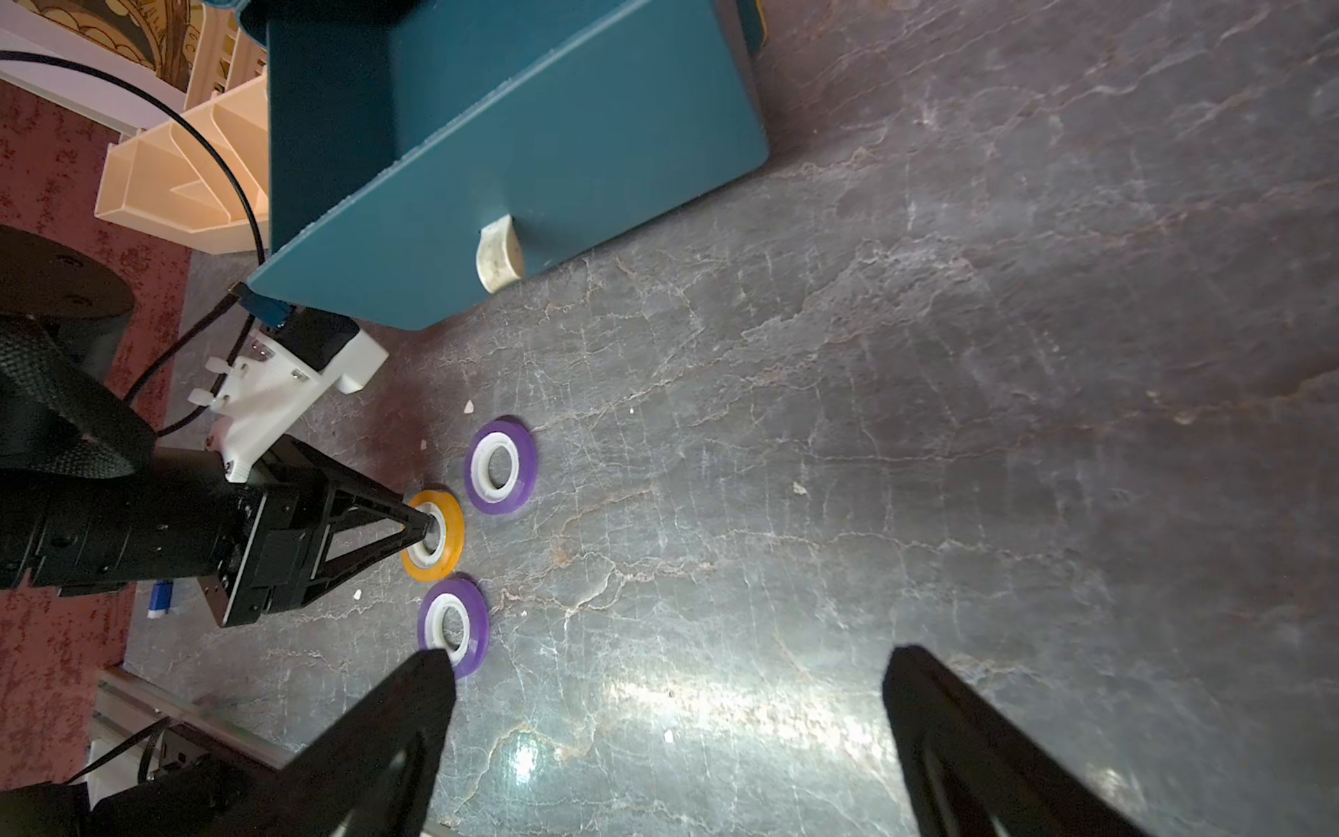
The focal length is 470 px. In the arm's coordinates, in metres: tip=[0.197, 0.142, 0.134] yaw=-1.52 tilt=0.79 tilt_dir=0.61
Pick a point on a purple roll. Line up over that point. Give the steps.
Purple roll: pixel (453, 594)
Where the gripper would land: (800, 586)
Error right in the image ≈ -0.206 m
Error up in the image ≈ -0.020 m
Image right, in the arm's axes = (cos(yaw), sin(yaw)) = (cos(-1.52), sin(-1.52)) = (0.051, -0.999)
Image up, in the arm's axes = (-sin(yaw), cos(yaw)) = (0.999, 0.051)
Move = error right × image right + error up × image up = -0.206 × (0.051, -0.999) + (-0.020) × (0.999, 0.051) = (-0.030, 0.205) m
Goal = tip + move = (0.197, 0.142) + (-0.030, 0.205) = (0.167, 0.347) m
Length of the move = √((-0.030)² + 0.205²) = 0.207 m
Lined up to begin with (within 0.02 m)? 0.207 ≥ 0.02, so no
